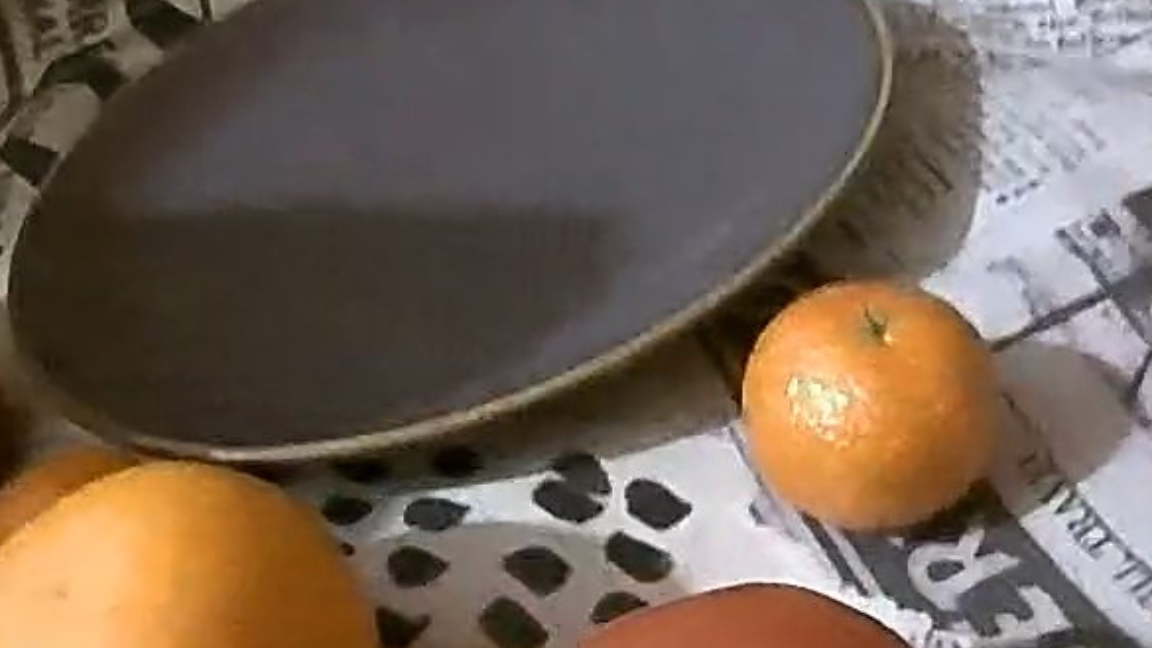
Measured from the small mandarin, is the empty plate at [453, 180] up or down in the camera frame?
up
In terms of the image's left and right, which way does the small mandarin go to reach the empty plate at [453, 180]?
left
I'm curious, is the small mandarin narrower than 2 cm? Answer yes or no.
no
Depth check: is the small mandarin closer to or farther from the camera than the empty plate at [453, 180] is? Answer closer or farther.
closer
